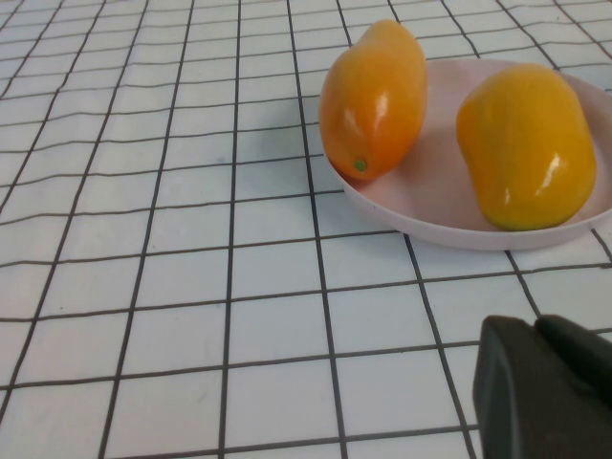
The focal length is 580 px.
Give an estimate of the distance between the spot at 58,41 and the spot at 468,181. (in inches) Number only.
16.4

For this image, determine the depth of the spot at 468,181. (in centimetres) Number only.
34.1

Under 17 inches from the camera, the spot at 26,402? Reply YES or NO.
YES

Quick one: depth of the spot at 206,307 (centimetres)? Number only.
28.8

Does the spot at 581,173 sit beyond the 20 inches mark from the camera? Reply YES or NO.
NO

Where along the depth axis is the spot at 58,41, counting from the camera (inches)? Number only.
21.7

